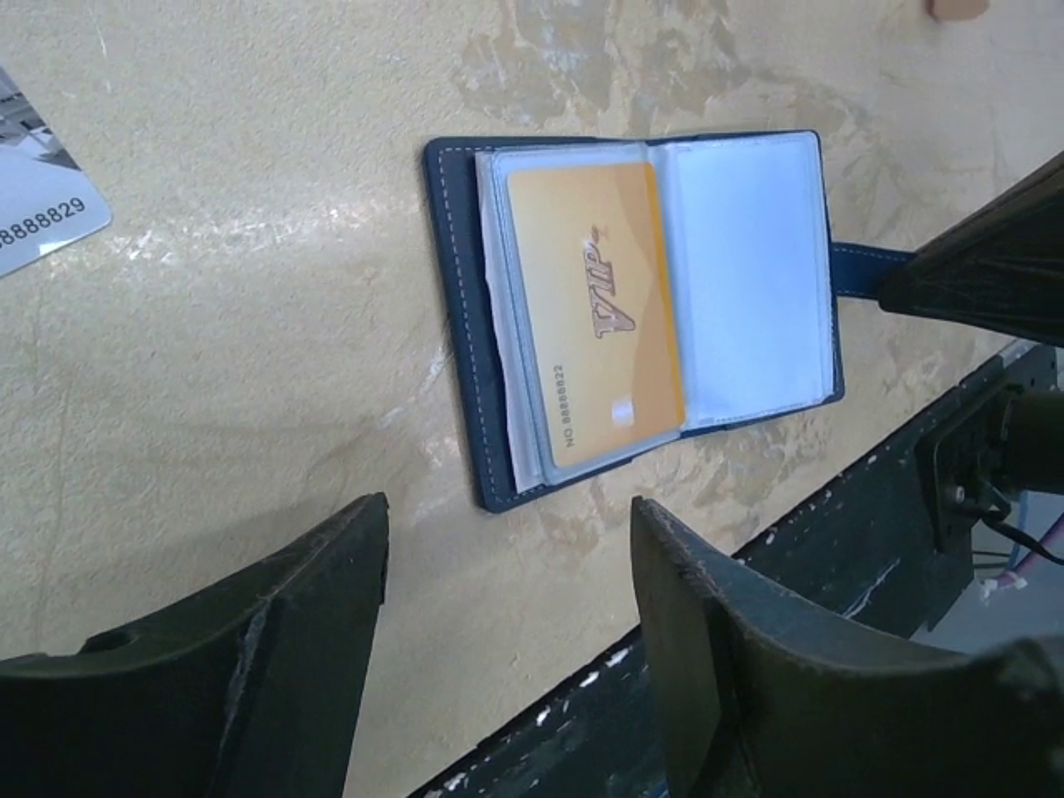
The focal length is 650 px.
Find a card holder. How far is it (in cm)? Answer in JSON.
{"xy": [858, 266], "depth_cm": 24.5}
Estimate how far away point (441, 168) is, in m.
0.17
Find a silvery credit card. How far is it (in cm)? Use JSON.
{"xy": [50, 203], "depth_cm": 12.3}
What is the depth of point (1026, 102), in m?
0.42
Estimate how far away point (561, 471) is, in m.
0.19
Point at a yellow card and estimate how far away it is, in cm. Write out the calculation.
Position in the image: (586, 220)
Endpoints: (579, 167), (622, 446)
Size in the image = √((622 - 579)² + (446 - 167)²) = 282 px
True size ≈ 8.5 cm
Depth = focal length · true size / size in the image = 650 · 8.5 / 282 = 19.6 cm
